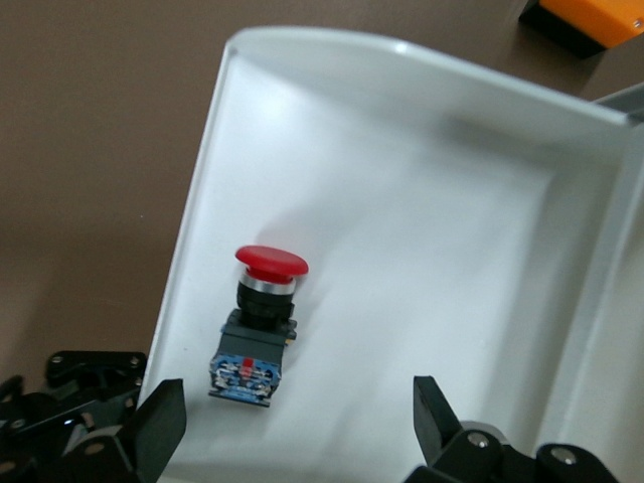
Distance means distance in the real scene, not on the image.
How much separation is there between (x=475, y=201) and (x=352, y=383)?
0.14 meters

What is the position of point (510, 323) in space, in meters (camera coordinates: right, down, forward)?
(0.119, 0.051, 0.246)

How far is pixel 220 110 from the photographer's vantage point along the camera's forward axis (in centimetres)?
21.8

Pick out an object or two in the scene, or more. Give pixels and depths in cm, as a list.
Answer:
- white tray floor (423, 231): 23.9 cm
- button (265, 303): 21.2 cm

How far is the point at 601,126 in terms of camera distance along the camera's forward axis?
0.20 m

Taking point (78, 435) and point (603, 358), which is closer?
point (603, 358)

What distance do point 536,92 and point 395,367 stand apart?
0.576ft

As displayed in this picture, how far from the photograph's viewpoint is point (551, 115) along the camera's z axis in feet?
0.66

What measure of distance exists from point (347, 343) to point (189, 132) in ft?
0.80

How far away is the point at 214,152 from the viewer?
222 mm

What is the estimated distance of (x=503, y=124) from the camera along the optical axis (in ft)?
0.72

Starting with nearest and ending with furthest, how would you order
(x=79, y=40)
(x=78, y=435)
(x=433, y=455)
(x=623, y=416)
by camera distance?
1. (x=433, y=455)
2. (x=623, y=416)
3. (x=78, y=435)
4. (x=79, y=40)

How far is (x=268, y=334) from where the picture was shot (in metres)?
0.21

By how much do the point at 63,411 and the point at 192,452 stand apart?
0.08 m

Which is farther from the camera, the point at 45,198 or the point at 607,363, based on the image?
the point at 45,198

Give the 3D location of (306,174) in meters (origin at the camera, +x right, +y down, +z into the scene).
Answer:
(-0.011, -0.041, 0.231)

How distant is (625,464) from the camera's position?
0.20 metres

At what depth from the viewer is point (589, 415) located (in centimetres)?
20.3
